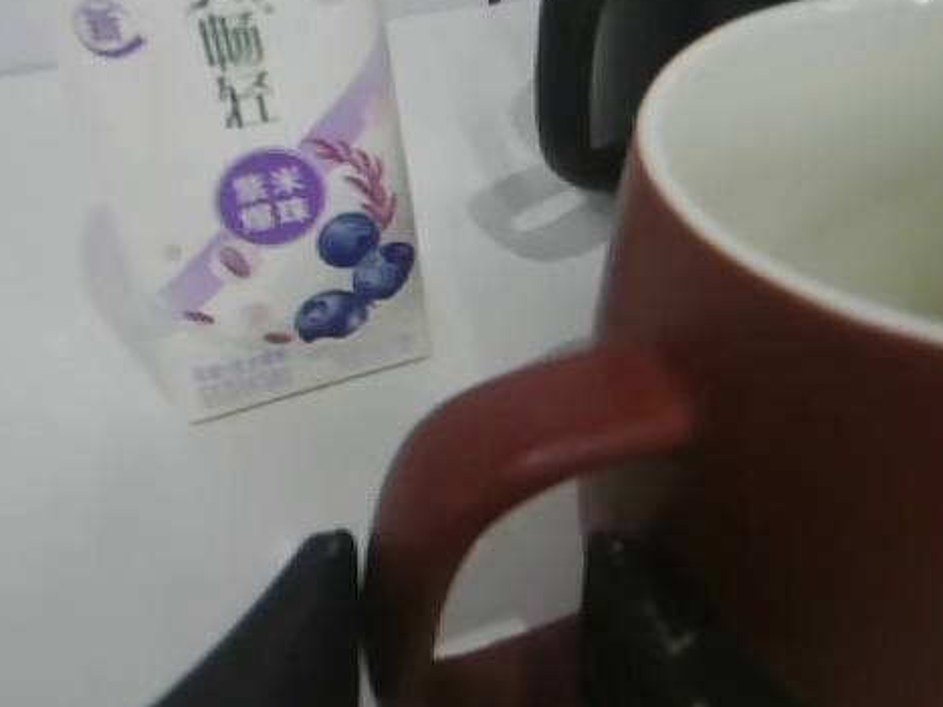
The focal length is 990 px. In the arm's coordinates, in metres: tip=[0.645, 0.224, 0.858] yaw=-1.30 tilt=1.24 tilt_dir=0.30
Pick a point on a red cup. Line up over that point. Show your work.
Red cup: at (851, 455)
Going straight down, the gripper lands at: (465, 601)
Error right in the image ≈ 0.037 m
Error up in the image ≈ -0.008 m (measured in the arm's xy plane; from this camera angle, the point appears above the landing spot)
Image right, in the arm's axes = (cos(yaw), sin(yaw)) = (cos(-1.30), sin(-1.30)) = (0.267, -0.964)
Image up, in the arm's axes = (-sin(yaw), cos(yaw)) = (0.964, 0.267)
Move = error right × image right + error up × image up = 0.037 × (0.267, -0.964) + (-0.008) × (0.964, 0.267) = (0.002, -0.038) m
Target = tip + move = (0.645, 0.224) + (0.002, -0.038) = (0.647, 0.186) m
Length of the move = √(0.002² + (-0.038)²) = 0.038 m
Lined up before moving (within 0.02 m)? 0.038 ≥ 0.02, so no
